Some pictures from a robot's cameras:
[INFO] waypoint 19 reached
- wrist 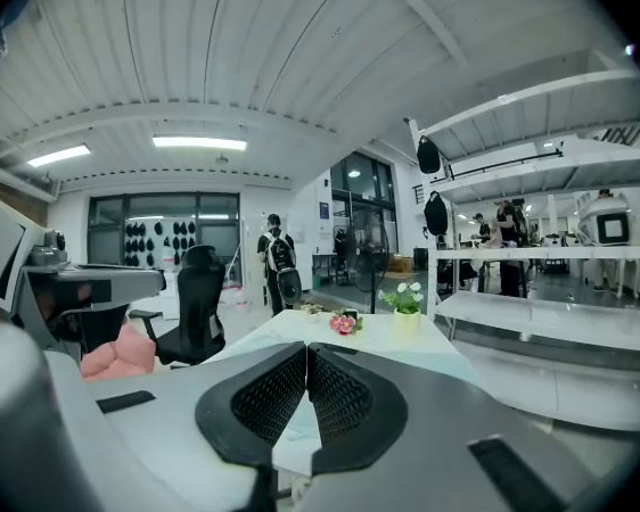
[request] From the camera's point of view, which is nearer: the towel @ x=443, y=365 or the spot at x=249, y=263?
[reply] the towel @ x=443, y=365
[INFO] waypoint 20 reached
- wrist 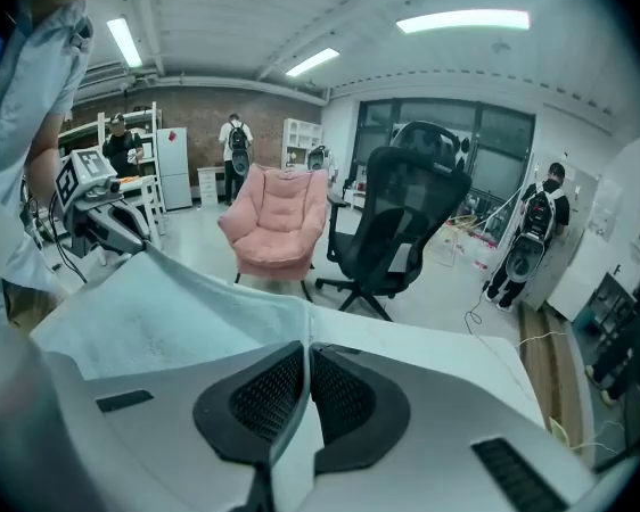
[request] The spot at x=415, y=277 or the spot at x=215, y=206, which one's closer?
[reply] the spot at x=415, y=277
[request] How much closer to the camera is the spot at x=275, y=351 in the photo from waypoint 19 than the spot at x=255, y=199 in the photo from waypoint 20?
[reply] 1.11 m
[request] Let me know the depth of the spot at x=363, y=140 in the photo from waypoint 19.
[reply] 2.16 m
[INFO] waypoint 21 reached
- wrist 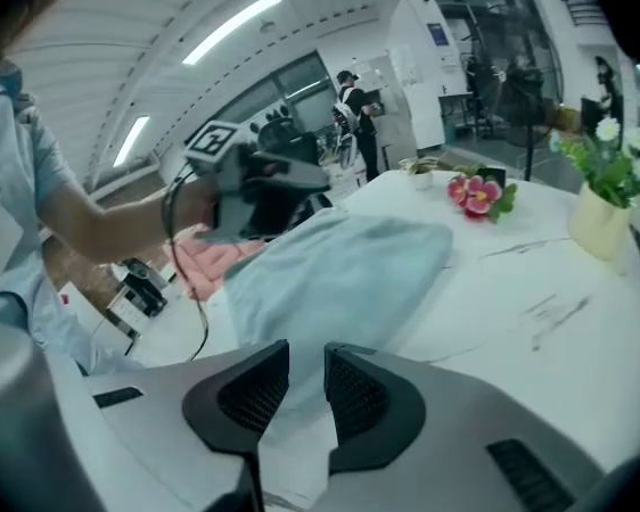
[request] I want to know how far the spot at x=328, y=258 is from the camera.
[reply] 0.29 m
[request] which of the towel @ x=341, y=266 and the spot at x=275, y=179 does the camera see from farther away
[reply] the towel @ x=341, y=266
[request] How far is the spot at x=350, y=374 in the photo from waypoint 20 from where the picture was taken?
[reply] 0.07 m
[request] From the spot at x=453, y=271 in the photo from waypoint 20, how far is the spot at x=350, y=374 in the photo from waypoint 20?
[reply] 2.51 m
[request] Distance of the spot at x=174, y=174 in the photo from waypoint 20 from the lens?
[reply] 2.26 m
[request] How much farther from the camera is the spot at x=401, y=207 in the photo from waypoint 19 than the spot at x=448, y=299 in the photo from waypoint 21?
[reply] 5.90 m
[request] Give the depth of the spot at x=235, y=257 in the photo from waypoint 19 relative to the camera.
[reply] 3.44 m
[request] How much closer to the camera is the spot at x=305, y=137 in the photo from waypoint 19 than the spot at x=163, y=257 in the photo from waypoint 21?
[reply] 0.84 m
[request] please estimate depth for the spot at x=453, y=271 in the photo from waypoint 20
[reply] 1.91 m
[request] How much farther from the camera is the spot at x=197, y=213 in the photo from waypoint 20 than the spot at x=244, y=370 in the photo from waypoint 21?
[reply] 2.44 m
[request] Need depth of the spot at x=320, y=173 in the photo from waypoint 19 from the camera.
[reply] 3.15 m
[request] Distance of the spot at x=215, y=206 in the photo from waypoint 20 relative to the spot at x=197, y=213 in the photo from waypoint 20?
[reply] 0.45 m
